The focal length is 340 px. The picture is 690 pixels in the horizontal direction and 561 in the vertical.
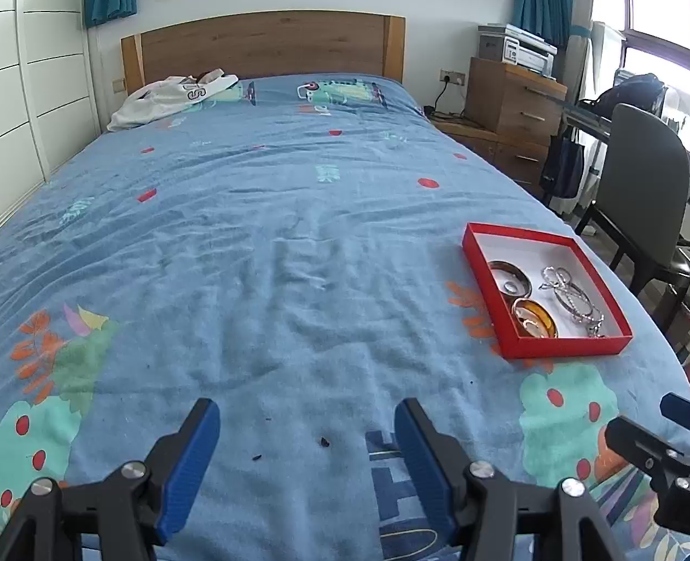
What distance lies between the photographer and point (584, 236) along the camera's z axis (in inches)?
67.27

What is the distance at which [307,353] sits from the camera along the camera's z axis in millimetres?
306

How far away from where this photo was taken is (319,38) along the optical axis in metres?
1.470

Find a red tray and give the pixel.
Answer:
[561,345]

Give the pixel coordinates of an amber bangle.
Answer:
(534, 319)

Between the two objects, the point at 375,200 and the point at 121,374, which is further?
the point at 375,200

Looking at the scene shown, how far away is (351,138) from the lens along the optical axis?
86.3 cm

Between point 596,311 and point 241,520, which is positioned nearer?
point 241,520

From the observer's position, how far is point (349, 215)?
49.8cm

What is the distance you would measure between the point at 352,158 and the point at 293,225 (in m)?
0.343

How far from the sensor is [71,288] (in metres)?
0.341

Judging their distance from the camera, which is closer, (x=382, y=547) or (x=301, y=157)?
(x=382, y=547)

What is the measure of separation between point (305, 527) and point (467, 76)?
7.479 ft

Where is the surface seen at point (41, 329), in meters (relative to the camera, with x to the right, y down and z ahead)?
(-0.375, 0.050, 0.288)

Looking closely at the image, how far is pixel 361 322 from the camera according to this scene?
337 mm

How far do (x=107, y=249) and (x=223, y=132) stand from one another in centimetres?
63.2

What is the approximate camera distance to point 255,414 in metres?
0.253

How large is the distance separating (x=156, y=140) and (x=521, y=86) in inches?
69.44

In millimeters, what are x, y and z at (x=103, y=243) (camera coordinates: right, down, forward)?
(-358, -65, 409)
